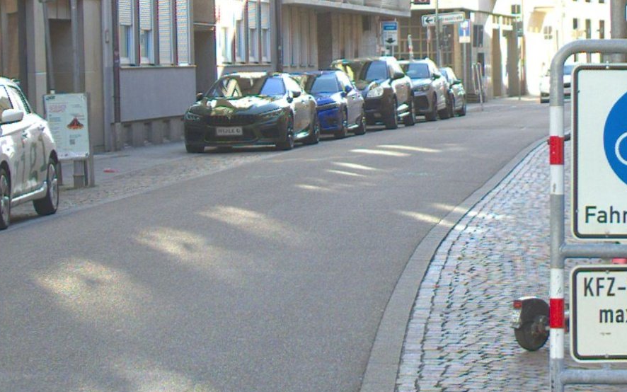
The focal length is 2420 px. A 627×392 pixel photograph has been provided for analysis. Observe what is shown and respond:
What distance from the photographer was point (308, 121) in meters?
42.8

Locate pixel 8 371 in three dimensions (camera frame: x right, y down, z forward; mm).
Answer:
(-1537, 879, 12207)

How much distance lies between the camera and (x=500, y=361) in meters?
12.6

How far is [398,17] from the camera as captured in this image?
251ft

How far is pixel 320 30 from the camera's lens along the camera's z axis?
63535 mm

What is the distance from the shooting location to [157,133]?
148 feet

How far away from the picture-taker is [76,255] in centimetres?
1929

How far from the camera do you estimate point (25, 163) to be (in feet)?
75.5

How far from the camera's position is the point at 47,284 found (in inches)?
657

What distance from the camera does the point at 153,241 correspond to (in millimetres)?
20389
